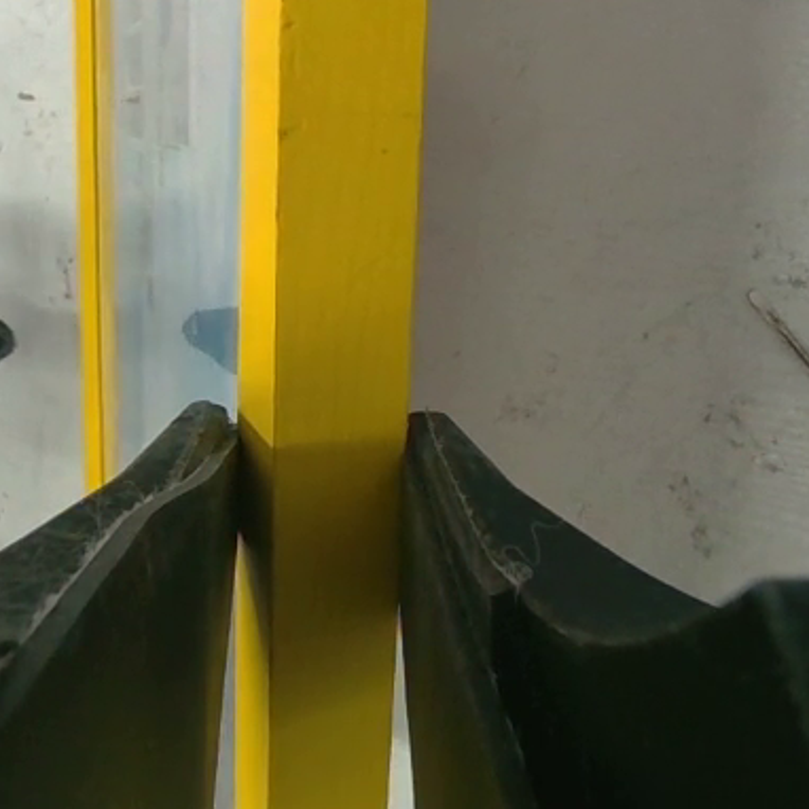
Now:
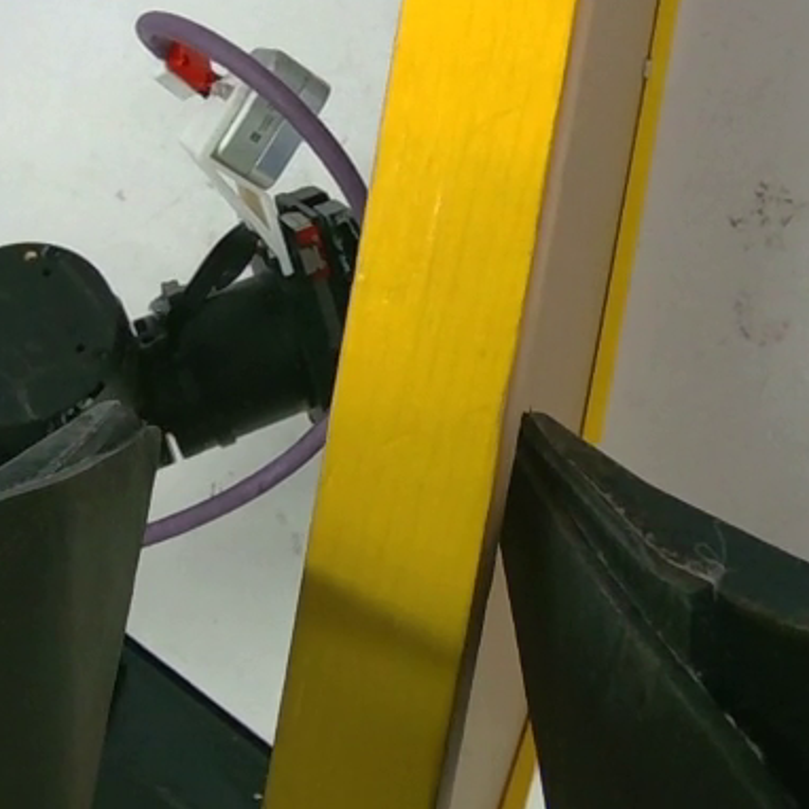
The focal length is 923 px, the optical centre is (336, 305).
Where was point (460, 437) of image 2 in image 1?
moved
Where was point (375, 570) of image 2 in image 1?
moved
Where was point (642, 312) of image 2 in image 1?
hidden
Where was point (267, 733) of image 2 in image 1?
hidden
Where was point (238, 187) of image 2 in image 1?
moved
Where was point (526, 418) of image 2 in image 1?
on the gripper
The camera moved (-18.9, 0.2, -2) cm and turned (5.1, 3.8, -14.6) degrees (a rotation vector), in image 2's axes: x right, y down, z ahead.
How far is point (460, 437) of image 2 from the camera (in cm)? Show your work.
In image 1: it moved, so can't triangulate
Depth ≈ 10.8 cm
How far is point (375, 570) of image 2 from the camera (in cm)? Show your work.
In image 1: it moved, so can't triangulate
Depth ≈ 11.0 cm
